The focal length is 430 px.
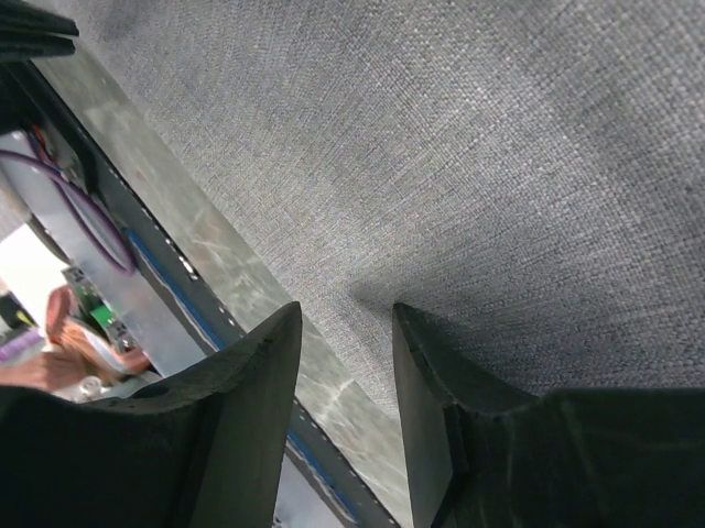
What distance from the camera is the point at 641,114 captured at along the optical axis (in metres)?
0.067

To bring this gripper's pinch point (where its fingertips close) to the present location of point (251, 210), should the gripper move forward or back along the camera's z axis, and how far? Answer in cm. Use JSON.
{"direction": "forward", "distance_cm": 2.6}

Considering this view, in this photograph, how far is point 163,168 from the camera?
0.778ft

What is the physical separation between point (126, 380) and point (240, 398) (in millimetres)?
1030

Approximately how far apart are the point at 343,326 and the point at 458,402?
0.111 m

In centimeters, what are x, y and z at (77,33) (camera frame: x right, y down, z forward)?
(-10.4, -8.4, 15.7)

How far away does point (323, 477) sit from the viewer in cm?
33.8

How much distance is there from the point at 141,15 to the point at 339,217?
105mm

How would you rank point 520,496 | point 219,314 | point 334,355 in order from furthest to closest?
point 219,314, point 334,355, point 520,496

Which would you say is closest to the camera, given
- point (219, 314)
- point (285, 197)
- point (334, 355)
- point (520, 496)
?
point (520, 496)

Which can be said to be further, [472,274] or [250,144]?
[250,144]

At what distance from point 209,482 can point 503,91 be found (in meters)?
0.083

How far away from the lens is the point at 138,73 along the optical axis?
180 mm

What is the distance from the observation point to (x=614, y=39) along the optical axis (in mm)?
64

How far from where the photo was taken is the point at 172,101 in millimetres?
172

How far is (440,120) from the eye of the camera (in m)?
0.092

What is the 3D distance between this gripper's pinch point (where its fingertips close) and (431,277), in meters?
0.038

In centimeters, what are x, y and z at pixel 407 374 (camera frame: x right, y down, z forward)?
(1.2, 2.9, 11.1)

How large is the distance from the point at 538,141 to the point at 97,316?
893 mm

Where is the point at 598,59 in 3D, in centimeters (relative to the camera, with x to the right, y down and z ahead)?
(3.7, -3.1, 6.7)

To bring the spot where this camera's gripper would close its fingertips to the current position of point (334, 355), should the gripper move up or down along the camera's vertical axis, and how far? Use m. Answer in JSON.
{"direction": "down", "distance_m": 0.028}

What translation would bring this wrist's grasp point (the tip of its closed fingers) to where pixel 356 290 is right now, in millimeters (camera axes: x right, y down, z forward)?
(4, -8, 8)

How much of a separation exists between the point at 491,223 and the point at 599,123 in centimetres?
3.2

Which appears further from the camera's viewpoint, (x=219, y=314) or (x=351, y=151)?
(x=219, y=314)

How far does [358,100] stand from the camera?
0.343ft

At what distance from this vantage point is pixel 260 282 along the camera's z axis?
0.227 metres

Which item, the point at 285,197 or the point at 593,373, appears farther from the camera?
the point at 285,197
